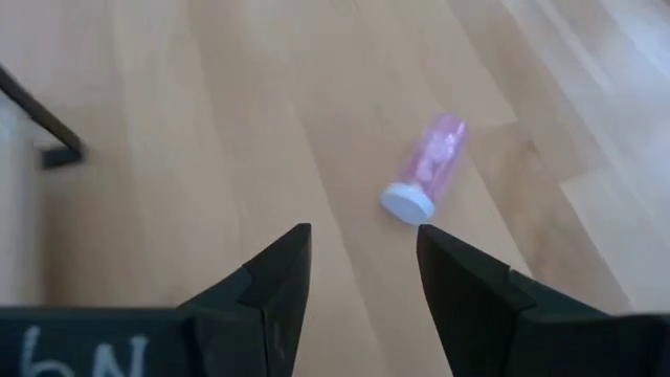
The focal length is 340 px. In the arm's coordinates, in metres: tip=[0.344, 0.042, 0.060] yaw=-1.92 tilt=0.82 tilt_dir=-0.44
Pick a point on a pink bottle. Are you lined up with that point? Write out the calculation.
Pink bottle: pixel (410, 197)
Going straight down, the gripper lands at: (344, 284)
Offset right in the image ≈ 0.031 m
Offset up in the image ≈ 0.038 m
Image right, in the arm's axes = (cos(yaw), sin(yaw)) = (cos(-1.92), sin(-1.92)) = (-0.342, -0.940)
Image up, in the arm's axes = (-sin(yaw), cos(yaw)) = (0.940, -0.342)
Move = offset right × image right + offset up × image up = 0.031 × (-0.342, -0.940) + 0.038 × (0.940, -0.342) = (0.025, -0.042) m
New position = tip + move = (0.344, 0.042) + (0.025, -0.042) = (0.369, 0.000) m
Distance to move = √(0.025² + (-0.042)²) = 0.049 m
Lined up (within 0.02 m)? 0.049 ≥ 0.02, so no
